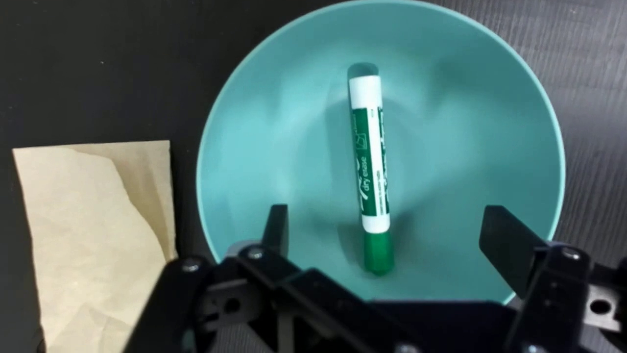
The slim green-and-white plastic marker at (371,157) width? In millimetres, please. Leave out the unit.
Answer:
18
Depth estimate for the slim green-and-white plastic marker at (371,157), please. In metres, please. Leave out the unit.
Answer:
0.212
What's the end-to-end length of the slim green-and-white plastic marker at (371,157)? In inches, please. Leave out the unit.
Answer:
5.1
